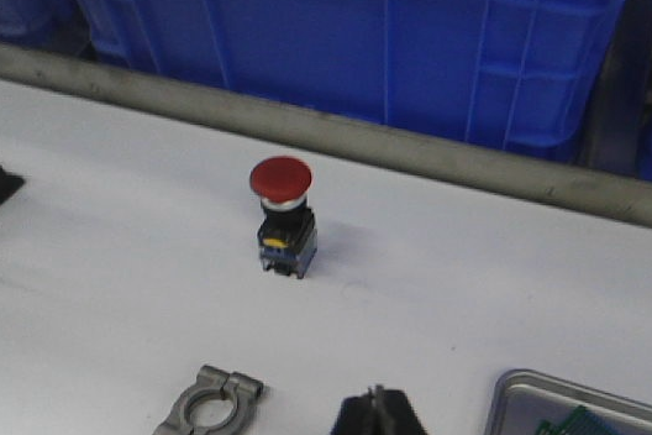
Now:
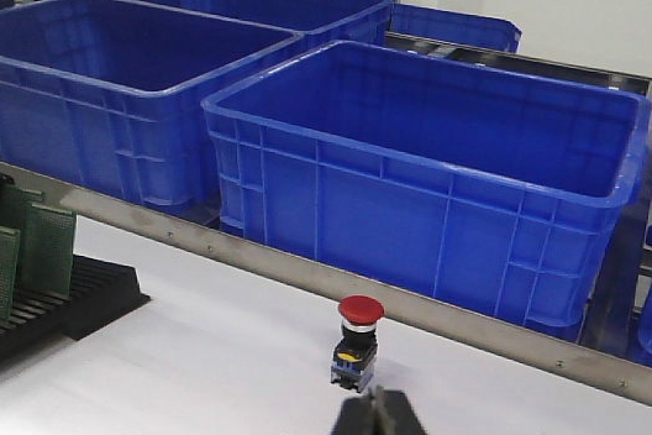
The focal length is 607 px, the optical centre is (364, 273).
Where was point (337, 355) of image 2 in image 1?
[263, 241]
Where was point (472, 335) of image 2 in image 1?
[438, 167]
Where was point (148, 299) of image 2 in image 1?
[21, 182]
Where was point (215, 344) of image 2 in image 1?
[112, 235]
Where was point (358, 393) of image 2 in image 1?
[300, 283]
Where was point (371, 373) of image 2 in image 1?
[312, 249]
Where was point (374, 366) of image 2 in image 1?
[316, 238]
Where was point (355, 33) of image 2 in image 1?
out of view
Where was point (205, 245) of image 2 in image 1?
[86, 83]
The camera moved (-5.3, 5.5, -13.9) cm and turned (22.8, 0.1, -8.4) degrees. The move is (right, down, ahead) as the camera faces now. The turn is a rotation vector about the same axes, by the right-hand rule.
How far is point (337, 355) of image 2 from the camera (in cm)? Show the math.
Same point in image 1: (263, 241)
Lens distortion: small
Without the rotation = (263, 241) rotated by (-22.8, -0.1, 8.4) degrees = (244, 474)
Disparity in y = 474 - 355 = 119 px
Pixels from centre = 474 - 273 = 201 px
Depth = (focal length · move down - pixels from centre · move ahead) / disparity = (607 · 5.5 - 201 · (-13.9)) / 119 = (3338.5 - (-2793.9)) / 119 = 6132.4 / 119 = 51.5 cm
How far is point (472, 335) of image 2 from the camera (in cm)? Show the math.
Same point in image 1: (438, 167)
Lens distortion: small
Without the rotation = (438, 167) rotated by (-22.8, -0.1, 8.4) degrees = (435, 423)
Disparity in y = 423 - 335 = 88 px
Pixels from centre = 423 - 273 = 150 px
Depth = (focal length · move down - pixels from centre · move ahead) / disparity = (607 · 5.5 - 150 · (-13.9)) / 88 = (3338.5 - (-2085)) / 88 = 5423.5 / 88 = 61.6 cm
